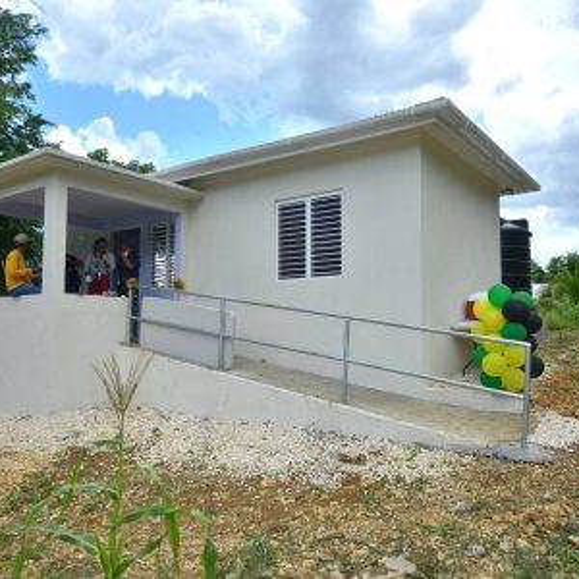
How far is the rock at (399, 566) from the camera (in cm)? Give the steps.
Endpoints: (382, 562), (416, 567)
True span ≈ 21.0 cm
Span in the image = √((416 - 382)² + (567 - 562)²) = 34 px
Focal length ≈ 670 px
Distance from the camera = focal length · true span / span in the image = 670 · 21.0 / 34 = 413.8 cm
